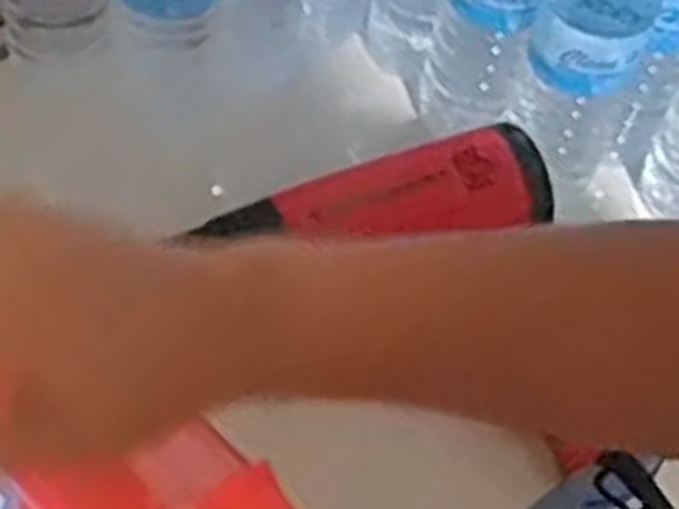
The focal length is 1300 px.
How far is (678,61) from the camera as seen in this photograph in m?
0.73

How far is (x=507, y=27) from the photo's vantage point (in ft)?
2.35

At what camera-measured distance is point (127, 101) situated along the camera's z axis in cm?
77.0

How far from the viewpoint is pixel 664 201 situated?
0.78 m

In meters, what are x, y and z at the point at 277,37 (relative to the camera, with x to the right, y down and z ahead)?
(-0.037, -0.128, 0.759)

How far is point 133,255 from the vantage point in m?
0.38

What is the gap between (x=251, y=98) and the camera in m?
0.77

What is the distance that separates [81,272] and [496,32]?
1.342ft

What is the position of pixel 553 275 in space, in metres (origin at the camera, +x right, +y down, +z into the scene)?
(0.069, 0.007, 0.423)

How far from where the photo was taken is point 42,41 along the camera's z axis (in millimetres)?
742

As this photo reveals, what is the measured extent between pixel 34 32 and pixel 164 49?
77 millimetres

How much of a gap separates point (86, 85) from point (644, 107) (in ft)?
1.08

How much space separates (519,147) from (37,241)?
393mm

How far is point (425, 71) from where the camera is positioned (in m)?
0.81

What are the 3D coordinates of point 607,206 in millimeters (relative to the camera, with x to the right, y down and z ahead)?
(168, -31, 822)

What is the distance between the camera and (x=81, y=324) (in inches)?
14.20
